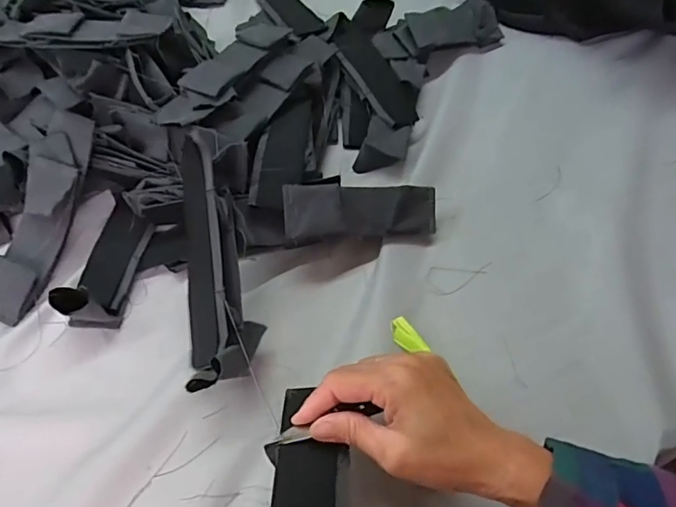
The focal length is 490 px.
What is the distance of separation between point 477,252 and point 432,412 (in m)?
0.225

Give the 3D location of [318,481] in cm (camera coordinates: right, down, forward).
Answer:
(-1.2, 13.8, 29.9)

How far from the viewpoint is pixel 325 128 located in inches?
21.13

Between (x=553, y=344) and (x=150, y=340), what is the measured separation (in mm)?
351

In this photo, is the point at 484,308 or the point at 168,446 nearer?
the point at 168,446

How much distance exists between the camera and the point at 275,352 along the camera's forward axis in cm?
41.7

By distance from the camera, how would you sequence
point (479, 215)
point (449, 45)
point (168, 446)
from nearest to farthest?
point (168, 446)
point (479, 215)
point (449, 45)

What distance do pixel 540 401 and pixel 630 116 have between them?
38.3 cm

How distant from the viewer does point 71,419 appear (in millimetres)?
396

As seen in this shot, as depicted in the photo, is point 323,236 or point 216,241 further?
point 323,236

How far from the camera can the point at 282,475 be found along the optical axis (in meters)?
0.297

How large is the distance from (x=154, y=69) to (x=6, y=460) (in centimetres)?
38.1

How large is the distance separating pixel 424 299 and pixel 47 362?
334 millimetres

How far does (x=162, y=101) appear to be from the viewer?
47.1 centimetres

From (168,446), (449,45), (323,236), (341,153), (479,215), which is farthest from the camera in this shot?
(449,45)

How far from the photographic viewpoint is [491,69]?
24.26 inches

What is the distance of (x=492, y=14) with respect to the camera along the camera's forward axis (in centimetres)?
63.9

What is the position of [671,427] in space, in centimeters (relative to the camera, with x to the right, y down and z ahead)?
(26.2, 13.6, 38.8)

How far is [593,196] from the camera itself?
509 millimetres

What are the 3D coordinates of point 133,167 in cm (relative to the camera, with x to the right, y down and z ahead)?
(-19.1, -8.0, 46.3)

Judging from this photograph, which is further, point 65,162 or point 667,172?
point 667,172

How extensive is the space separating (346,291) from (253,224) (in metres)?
0.105

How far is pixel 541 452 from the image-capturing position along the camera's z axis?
0.298 m
